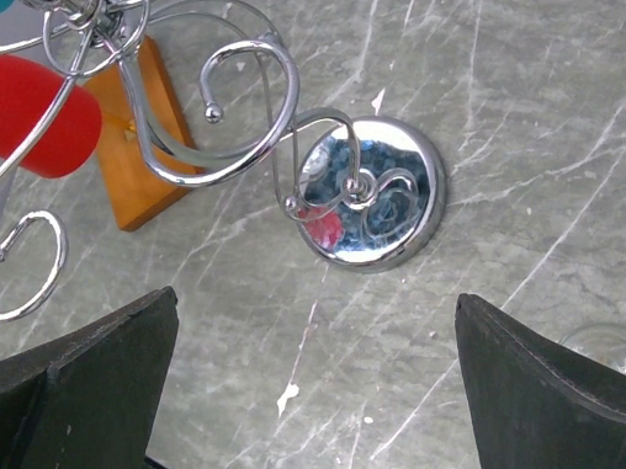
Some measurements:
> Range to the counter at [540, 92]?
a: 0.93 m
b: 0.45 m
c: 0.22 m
b: 0.45 m
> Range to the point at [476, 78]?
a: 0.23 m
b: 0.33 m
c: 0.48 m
c: 0.48 m
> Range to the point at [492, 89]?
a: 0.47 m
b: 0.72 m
a: 0.47 m
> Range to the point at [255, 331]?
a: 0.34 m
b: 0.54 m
b: 0.54 m
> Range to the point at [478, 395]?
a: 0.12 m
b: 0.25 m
a: 0.12 m
